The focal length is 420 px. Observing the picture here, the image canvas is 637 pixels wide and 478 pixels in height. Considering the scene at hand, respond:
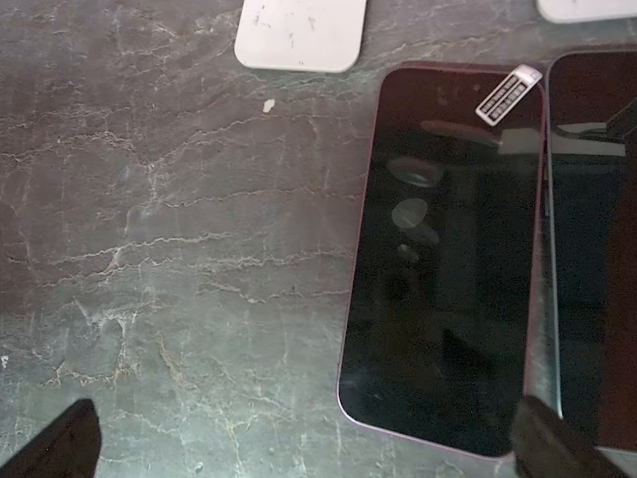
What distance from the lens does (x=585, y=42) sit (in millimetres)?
191

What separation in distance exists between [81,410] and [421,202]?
14.1cm

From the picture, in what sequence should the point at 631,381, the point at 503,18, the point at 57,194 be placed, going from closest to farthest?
1. the point at 631,381
2. the point at 503,18
3. the point at 57,194

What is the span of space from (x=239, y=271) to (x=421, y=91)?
0.115m

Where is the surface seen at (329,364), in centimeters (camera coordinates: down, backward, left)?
(5.0, -19.1, -0.4)

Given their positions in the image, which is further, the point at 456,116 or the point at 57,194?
the point at 57,194

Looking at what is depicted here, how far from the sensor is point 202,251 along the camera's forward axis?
8.13 inches

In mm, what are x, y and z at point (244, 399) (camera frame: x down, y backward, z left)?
(65, -195, 34)

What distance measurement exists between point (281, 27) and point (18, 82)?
0.167 m

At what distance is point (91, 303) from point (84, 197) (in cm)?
5.3

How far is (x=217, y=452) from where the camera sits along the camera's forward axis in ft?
0.636

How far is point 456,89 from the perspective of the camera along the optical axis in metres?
0.187

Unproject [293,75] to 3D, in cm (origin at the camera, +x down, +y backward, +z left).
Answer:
(-8.0, -21.3, 1.4)

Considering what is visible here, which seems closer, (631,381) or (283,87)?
(631,381)

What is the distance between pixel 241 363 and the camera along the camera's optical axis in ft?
0.646

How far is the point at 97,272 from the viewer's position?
8.40 inches

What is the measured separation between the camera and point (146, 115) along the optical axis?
0.223 meters

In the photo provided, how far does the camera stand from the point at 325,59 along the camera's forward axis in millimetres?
203

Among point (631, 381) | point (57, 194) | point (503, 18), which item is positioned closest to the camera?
point (631, 381)

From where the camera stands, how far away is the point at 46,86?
23.6 cm

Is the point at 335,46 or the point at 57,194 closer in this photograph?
the point at 335,46

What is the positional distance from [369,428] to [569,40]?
0.605ft

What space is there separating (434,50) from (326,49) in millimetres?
53
